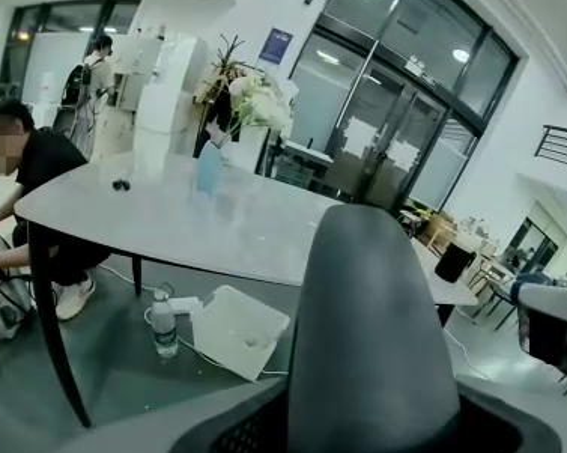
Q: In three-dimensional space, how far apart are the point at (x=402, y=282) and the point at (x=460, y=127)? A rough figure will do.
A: 478 centimetres
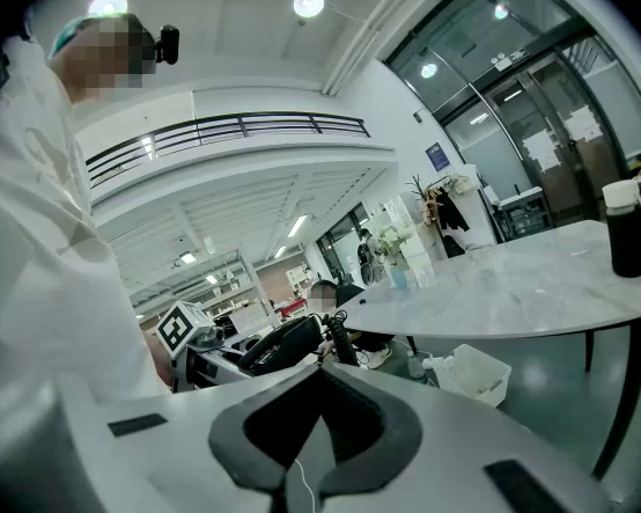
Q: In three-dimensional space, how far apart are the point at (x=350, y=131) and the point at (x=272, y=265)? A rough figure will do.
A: 347 centimetres
